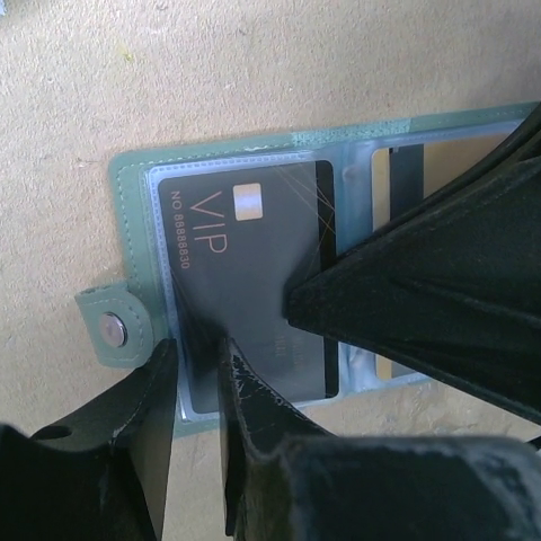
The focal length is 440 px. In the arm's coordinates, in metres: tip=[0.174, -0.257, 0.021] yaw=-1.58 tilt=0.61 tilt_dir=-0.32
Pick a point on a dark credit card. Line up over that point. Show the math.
Dark credit card: pixel (247, 231)
Going straight down, the gripper lands at: (196, 343)
Offset right in the picture ≈ 0.018 m
Offset up in the picture ≈ 0.039 m
Picture right, in the arm's axes = (cos(yaw), sin(yaw)) = (cos(-1.58), sin(-1.58)) = (-0.009, -1.000)
Picture up, in the arm's axes = (-sin(yaw), cos(yaw)) = (1.000, -0.009)
Move = offset right · picture right + offset up · picture up = 0.018 · (-0.009, -1.000) + 0.039 · (1.000, -0.009) = (0.039, -0.018) m
Goal = tip + move = (0.174, -0.257) + (0.039, -0.018) = (0.213, -0.275) m
Length of the move = √(0.039² + (-0.018)²) = 0.043 m
Lined up to begin with (within 0.02 m)? 0.043 ≥ 0.02, so no
